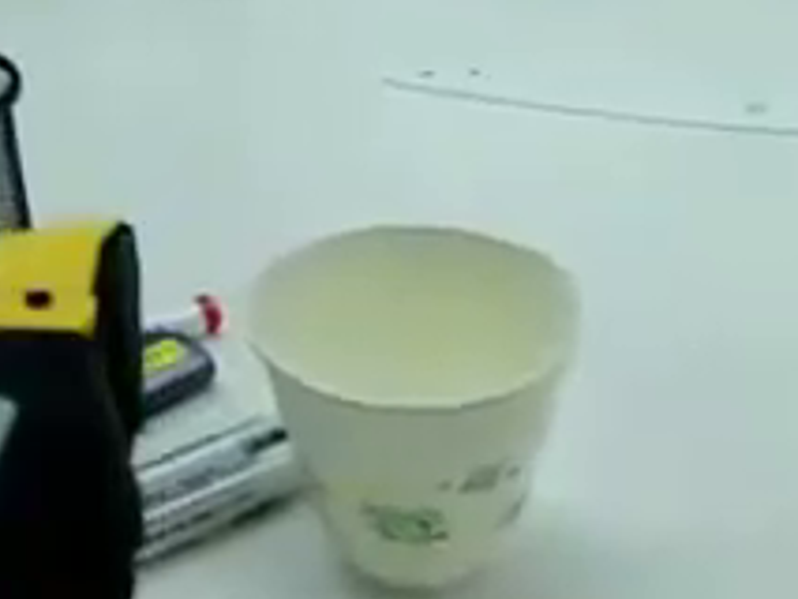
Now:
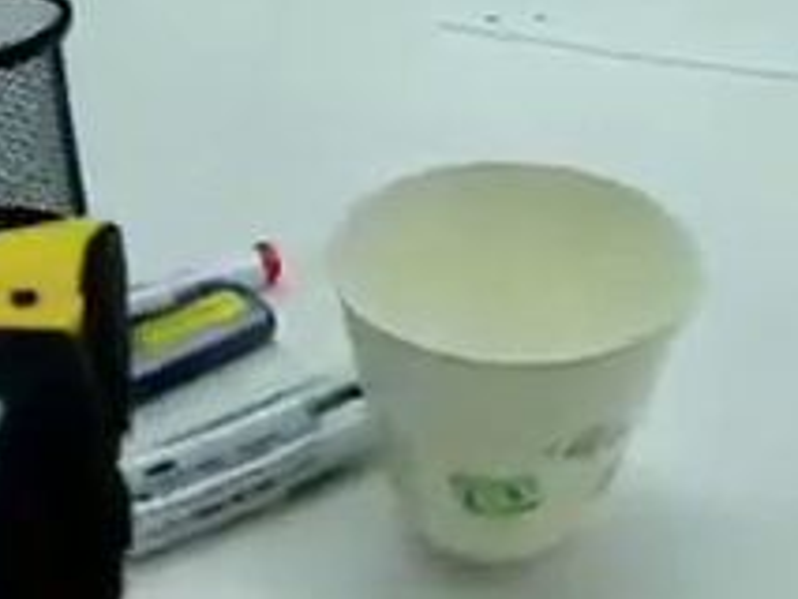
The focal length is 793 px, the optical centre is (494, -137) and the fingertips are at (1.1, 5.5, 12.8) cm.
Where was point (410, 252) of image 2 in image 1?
[319, 311]
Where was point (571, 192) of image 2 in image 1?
[465, 254]
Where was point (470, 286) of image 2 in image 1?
[373, 341]
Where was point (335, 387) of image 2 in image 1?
[267, 428]
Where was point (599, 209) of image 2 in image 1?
[491, 269]
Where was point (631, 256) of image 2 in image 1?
[517, 312]
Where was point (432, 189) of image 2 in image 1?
[338, 253]
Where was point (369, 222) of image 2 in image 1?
[280, 284]
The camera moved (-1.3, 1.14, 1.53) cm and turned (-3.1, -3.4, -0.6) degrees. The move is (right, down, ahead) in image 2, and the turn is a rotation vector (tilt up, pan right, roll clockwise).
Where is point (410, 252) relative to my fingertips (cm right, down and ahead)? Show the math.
In image 1: (319, 311)
Lens distortion: too large to triangulate
Depth by eye ≈ 14.6 cm
Right of the camera ≈ -1.7 cm
Down from the camera ≈ 7.9 cm
From the fingertips = (right, down, depth) − fingertips = (-1.7, 7.9, 14.6) − (1.1, 5.5, 12.8) = (-2.8, 2.4, 1.8) cm
Is that point where the fingertips would close? no
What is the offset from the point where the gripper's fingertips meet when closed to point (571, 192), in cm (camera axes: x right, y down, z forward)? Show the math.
In image 1: (465, 254)
Lens distortion: too large to triangulate
Depth by eye ≈ 16.9 cm
Right of the camera ≈ 1.7 cm
Down from the camera ≈ 7.5 cm
From the fingertips = (right, down, depth) − fingertips = (1.7, 7.5, 16.9) − (1.1, 5.5, 12.8) = (0.6, 2.0, 4.1) cm
Is that point where the fingertips would close? no
